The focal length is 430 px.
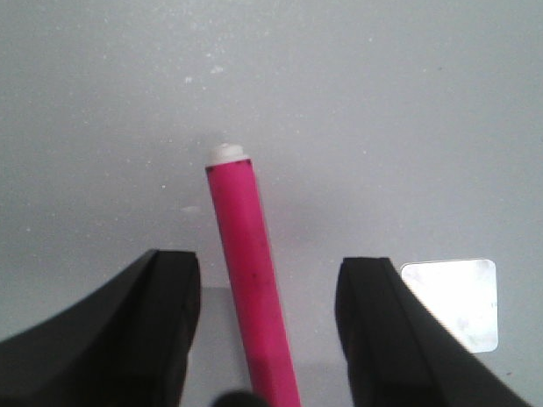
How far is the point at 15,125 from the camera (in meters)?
0.146

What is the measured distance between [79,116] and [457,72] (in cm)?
13.0

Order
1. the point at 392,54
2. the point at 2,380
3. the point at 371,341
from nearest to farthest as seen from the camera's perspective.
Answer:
the point at 2,380 → the point at 371,341 → the point at 392,54

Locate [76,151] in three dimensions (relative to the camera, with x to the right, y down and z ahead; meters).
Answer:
(-0.066, -0.018, 0.147)

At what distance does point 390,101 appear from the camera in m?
0.147

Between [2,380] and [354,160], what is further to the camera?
[354,160]

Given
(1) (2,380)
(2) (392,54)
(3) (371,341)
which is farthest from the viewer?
(2) (392,54)

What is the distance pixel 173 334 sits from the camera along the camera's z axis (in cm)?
8.5

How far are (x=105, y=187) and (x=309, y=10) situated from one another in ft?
0.302

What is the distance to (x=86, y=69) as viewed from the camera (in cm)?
14.5

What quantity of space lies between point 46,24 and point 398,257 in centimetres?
14.4

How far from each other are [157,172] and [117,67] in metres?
0.038

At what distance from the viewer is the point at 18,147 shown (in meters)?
0.147

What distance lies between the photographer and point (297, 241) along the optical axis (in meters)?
0.151

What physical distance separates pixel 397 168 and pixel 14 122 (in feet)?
0.433

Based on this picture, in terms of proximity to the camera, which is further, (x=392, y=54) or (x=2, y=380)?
(x=392, y=54)

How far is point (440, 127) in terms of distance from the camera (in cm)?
14.8

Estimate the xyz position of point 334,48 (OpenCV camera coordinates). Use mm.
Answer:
(22, -53, 146)

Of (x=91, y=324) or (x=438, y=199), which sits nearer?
(x=91, y=324)

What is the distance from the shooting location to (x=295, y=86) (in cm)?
14.6

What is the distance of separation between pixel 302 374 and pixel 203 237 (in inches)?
2.35

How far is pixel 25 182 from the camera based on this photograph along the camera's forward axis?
0.485ft

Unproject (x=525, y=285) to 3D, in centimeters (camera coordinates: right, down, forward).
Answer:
(8.9, 2.9, 15.4)
